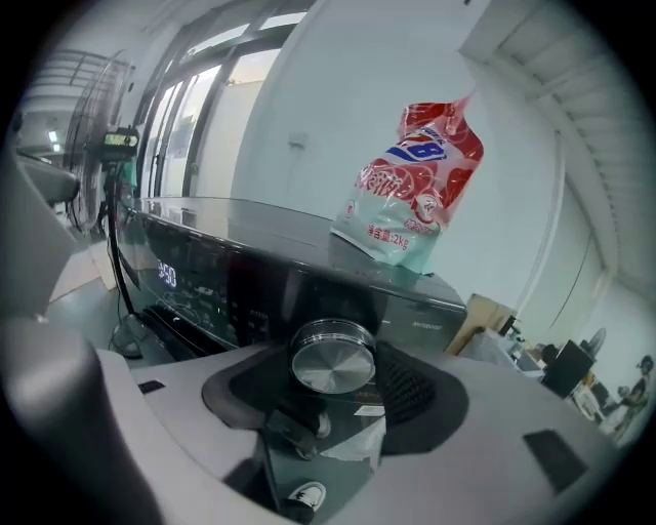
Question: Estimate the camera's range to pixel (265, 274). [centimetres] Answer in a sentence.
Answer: It's 10.0 cm away.

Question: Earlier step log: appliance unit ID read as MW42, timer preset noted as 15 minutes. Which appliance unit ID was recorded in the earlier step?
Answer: The appliance unit ID recorded was MW42.

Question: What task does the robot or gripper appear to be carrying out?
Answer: It seems to be operating the round knob on the front of a dark appliance.

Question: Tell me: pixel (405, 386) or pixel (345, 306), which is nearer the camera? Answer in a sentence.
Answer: Pixel (405, 386) is nearer the lens.

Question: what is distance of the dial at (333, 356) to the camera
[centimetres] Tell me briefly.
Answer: Close to 9.6 cm.

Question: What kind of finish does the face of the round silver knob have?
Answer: Shiny brushed metal

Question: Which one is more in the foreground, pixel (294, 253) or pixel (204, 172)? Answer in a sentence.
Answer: Pixel (294, 253) is closer to the camera.

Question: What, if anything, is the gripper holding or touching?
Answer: The gripper's jaws are around or very near the round silver knob, though it's unclear whether they are touching it.

